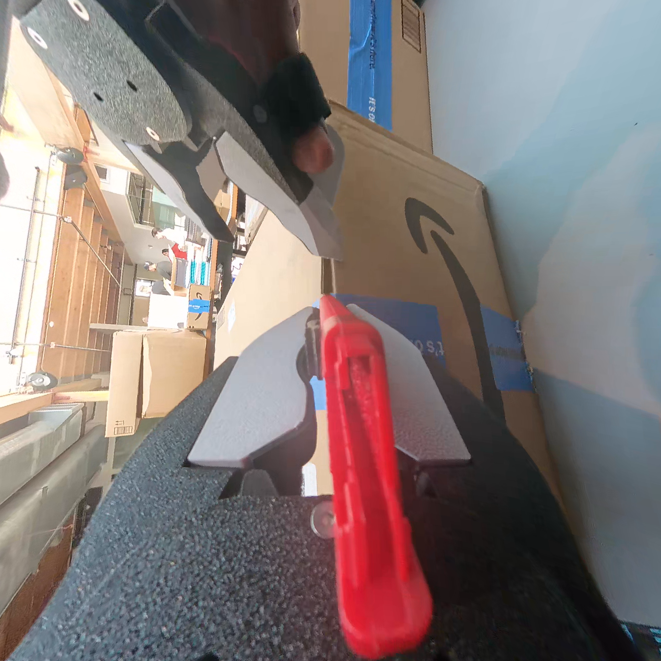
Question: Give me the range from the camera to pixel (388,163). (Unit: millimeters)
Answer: Around 236 mm.

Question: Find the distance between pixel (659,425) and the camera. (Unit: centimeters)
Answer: Around 19.3 cm.

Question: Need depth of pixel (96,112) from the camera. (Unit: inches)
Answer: Around 5.0 in.

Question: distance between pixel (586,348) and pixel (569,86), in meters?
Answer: Around 0.240 m.

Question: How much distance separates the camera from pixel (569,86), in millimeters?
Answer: Around 254 mm.

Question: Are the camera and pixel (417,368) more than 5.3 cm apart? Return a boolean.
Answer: True

